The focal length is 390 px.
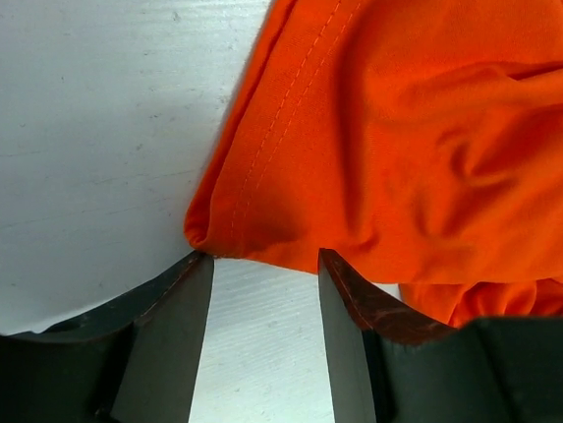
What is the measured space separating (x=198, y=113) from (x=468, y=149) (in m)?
0.111

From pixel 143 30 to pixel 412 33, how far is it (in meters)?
0.083

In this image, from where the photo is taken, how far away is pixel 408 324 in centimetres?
7.6

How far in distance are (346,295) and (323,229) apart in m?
0.068

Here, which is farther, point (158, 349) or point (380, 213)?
point (380, 213)

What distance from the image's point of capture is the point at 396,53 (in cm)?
12.6

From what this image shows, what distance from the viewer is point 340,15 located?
0.119 metres

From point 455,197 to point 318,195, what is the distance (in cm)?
6.2

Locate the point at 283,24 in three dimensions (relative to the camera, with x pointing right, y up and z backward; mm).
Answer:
(1, 57, -118)

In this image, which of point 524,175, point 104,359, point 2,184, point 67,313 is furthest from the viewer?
point 524,175

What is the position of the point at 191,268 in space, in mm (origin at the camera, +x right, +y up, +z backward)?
(-28, -17, -118)

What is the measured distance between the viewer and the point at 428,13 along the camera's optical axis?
0.123 m

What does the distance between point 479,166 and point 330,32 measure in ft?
0.294

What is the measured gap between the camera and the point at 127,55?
0.109m

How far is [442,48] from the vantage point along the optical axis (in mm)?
132

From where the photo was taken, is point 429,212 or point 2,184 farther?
point 429,212

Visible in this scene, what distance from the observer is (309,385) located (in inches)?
8.80

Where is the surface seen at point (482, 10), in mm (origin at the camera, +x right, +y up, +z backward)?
(67, 66, -127)

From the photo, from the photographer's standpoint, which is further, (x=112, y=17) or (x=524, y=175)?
(x=524, y=175)

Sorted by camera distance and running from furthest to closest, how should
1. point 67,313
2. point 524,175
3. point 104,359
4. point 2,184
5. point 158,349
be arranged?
point 524,175 > point 67,313 > point 2,184 > point 158,349 > point 104,359

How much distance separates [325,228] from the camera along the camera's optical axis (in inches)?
6.38

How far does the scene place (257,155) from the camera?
136 mm

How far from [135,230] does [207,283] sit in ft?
0.105
